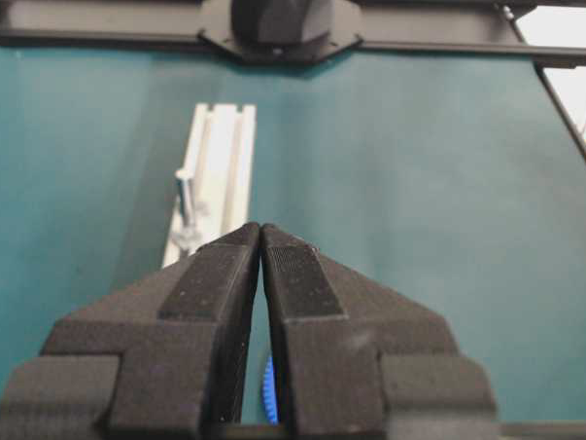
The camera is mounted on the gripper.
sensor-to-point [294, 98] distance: 715mm.
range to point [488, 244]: 523mm.
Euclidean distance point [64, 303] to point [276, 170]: 238mm.
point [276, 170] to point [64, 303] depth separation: 149mm.
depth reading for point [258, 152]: 621mm.
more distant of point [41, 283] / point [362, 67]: Point [362, 67].
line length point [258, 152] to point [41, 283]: 251mm.
